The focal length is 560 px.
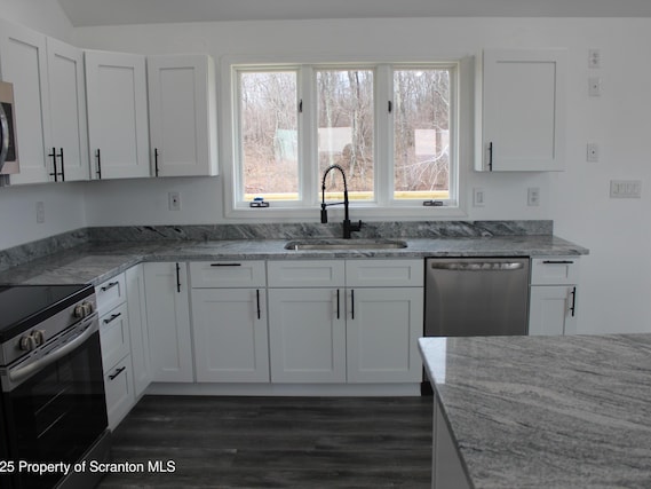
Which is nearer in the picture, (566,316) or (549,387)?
(549,387)

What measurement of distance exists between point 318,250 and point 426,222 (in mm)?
728

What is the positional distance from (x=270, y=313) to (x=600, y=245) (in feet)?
7.22

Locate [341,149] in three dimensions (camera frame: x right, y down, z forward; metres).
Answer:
(0.11, -0.64, 3.74)

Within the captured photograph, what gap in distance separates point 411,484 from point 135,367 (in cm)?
160

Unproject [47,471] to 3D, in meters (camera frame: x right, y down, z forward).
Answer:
(-1.00, 0.82, 2.04)

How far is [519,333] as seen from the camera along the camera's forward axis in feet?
10.3

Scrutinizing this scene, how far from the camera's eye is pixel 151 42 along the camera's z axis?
11.8 ft

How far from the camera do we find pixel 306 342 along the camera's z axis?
3.25 m

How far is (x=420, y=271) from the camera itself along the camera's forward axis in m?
3.13

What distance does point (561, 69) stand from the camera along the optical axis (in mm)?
3222

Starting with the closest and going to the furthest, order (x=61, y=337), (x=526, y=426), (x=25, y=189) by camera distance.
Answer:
(x=526, y=426)
(x=61, y=337)
(x=25, y=189)

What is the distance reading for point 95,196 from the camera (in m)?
3.78

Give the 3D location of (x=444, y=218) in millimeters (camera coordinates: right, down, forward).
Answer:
(785, -174, 3670)

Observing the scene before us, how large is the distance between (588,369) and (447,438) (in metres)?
0.40

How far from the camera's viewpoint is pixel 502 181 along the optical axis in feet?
11.9

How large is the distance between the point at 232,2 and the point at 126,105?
2.95ft

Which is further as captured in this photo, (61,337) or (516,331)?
(516,331)

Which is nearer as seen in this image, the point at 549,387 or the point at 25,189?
the point at 549,387

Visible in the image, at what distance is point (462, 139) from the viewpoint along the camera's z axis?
358 cm

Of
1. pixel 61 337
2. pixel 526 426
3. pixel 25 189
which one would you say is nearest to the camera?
pixel 526 426

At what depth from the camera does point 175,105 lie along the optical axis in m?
3.42

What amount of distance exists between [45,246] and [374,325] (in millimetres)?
1968
